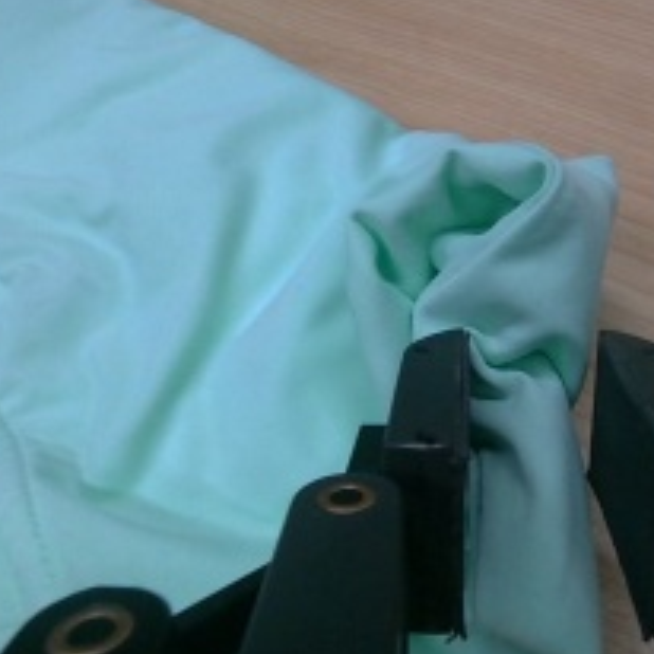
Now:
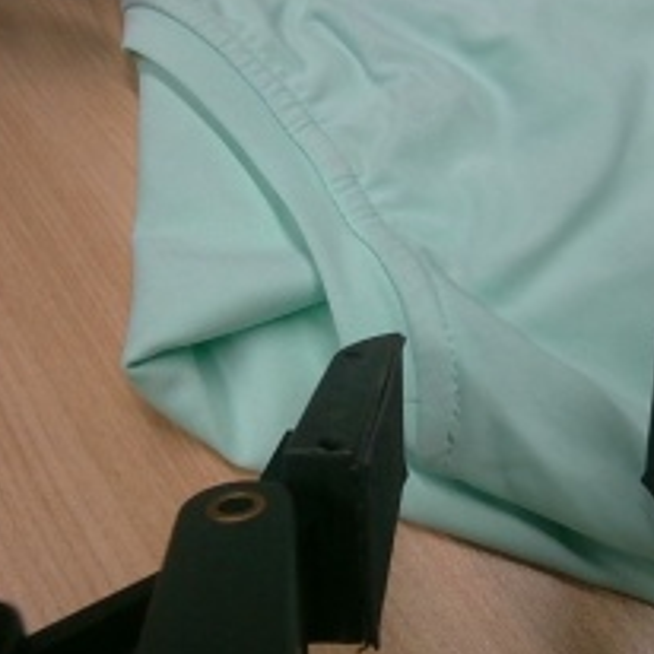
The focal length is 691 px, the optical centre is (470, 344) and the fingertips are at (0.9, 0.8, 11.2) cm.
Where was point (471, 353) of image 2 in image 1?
[63, 555]
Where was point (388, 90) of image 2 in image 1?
[13, 288]
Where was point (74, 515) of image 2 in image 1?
out of view
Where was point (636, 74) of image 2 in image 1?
[241, 191]
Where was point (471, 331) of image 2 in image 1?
[63, 532]
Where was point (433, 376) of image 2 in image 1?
[29, 592]
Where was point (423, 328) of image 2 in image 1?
[14, 545]
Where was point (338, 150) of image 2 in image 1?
out of view
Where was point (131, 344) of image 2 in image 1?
out of view
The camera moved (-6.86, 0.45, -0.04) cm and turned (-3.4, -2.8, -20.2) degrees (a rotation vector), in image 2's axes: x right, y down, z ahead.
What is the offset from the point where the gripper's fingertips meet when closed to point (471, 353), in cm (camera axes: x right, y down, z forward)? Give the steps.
Same point in image 1: (63, 555)
Lens distortion: small
With the camera's turn undone = (63, 555) rotated by (3.4, 2.8, 20.2) degrees = (72, 366)
Parallax in x = 72 - 471 = -399 px
Pixels from centre = 72 - 470 = -398 px
Depth = (focal length * move right - pixels from centre * move ahead) / parallax = (691 * (-6.86) - (-398) * (-0.04)) / (-399) = (-4740.26 - 15.92) / (-399) = -4756.18 / (-399) = 11.9 cm
Right of the camera = (x - centre x) * depth / focal length = (471 - 470) * 11.9 / 691 = 0.0 cm
Down from the camera = (y - centre y) * depth / focal length = (353 - 344) * 11.9 / 691 = 0.2 cm
From the fingertips = (right, down, depth) - fingertips = (0.0, 0.2, 11.9) - (0.9, 0.8, 11.2) = (-0.9, -0.6, 0.7) cm
Between the fingers? maybe
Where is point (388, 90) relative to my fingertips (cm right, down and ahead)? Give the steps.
Same point in image 1: (13, 288)
Lens distortion: small
With the camera's turn undone = (13, 288) rotated by (3.4, 2.8, 20.2) degrees = (107, 103)
Parallax in x = 107 - 388 = -281 px
Pixels from centre = 107 - 470 = -363 px
Depth = (focal length * move right - pixels from centre * move ahead) / parallax = (691 * (-6.86) - (-363) * (-0.04)) / (-281) = (-4740.26 - 14.52) / (-281) = -4754.78 / (-281) = 16.9 cm
Right of the camera = (x - centre x) * depth / focal length = (388 - 470) * 16.9 / 691 = -2.0 cm
Down from the camera = (y - centre y) * depth / focal length = (90 - 344) * 16.9 / 691 = -6.2 cm
From the fingertips = (right, down, depth) - fingertips = (-2.0, -6.2, 16.9) - (0.9, 0.8, 11.2) = (-2.9, -7.0, 5.7) cm
Between the fingers? no
